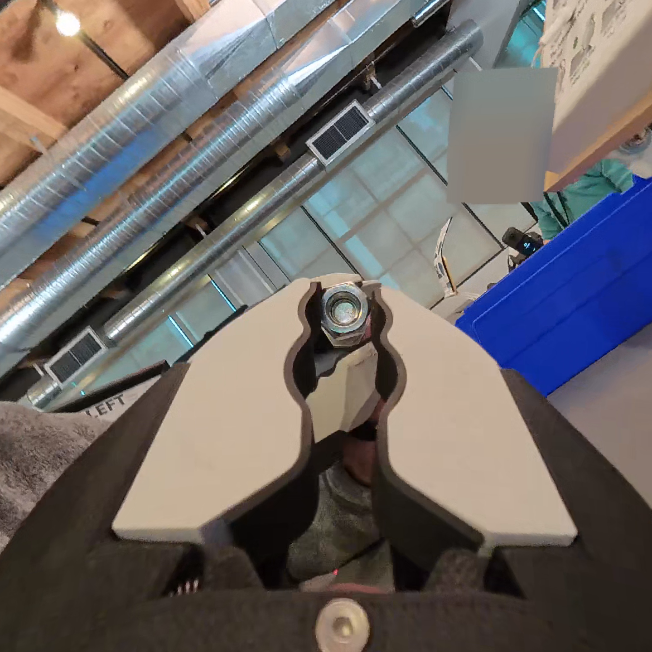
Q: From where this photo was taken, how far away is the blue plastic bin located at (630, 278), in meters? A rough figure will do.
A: Approximately 0.39 m
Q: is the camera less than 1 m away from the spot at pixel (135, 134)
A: Nope
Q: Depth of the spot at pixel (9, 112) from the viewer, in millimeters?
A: Approximately 2610 mm
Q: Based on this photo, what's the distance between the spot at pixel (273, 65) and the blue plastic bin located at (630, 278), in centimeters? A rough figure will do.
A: Approximately 382 cm
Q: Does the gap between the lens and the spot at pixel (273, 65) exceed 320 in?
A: Nope
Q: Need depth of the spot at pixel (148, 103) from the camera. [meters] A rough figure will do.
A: Approximately 2.74 m
